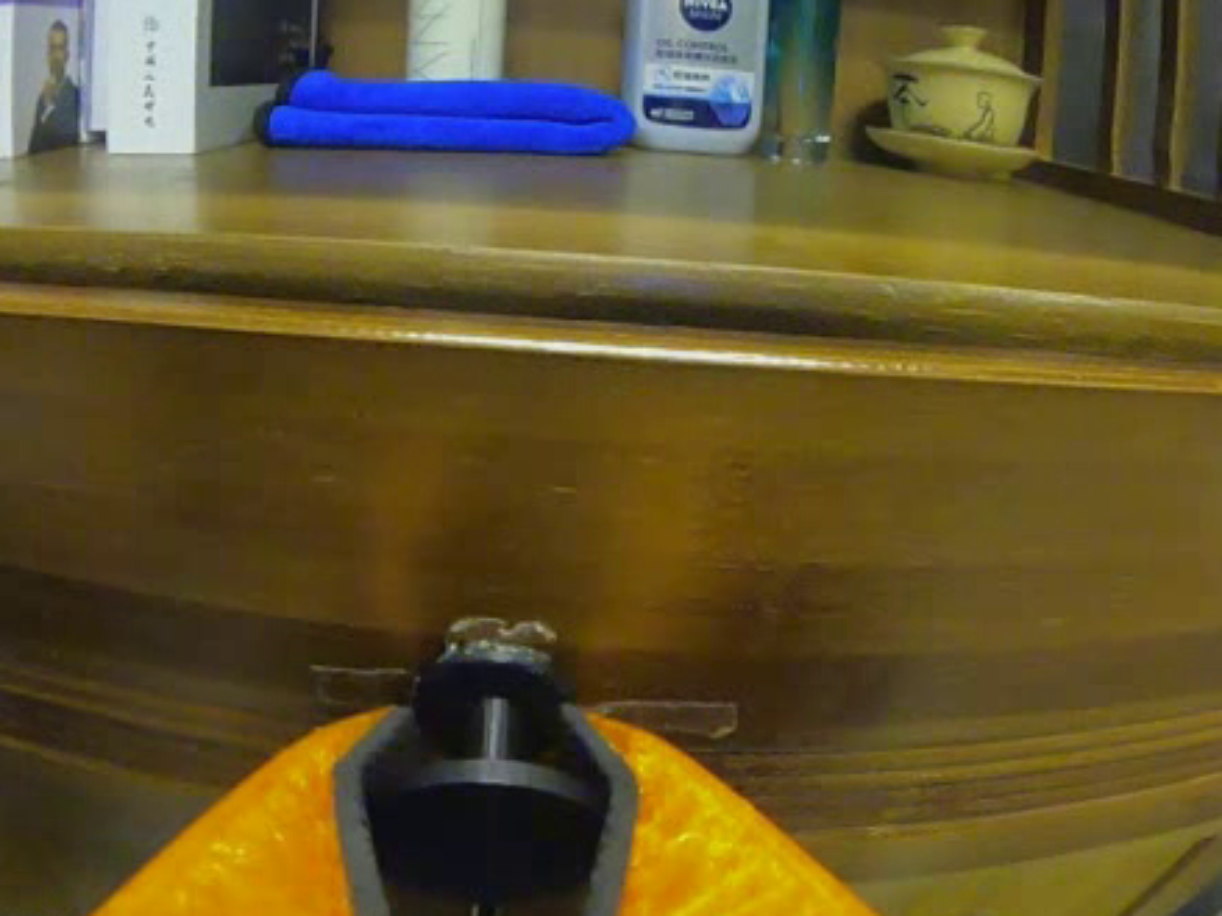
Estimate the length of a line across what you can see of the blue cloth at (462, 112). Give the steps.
Actual size ≈ 13.3 cm
Edge pixels: (274, 107), (630, 117)
Size in the image = sqrt((630 - 274)^2 + (117 - 107)^2) = 356 px
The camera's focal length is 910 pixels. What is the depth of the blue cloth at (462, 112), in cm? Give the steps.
Depth = focal length * actual size / size in the image = 910 * 13.3 / 356 = 34.0 cm
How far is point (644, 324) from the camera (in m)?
0.153
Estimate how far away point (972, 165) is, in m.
0.378
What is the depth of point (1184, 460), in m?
0.143
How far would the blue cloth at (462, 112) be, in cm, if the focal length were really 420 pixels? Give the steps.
Depth = focal length * actual size / size in the image = 420 * 13.3 / 356 = 15.7 cm
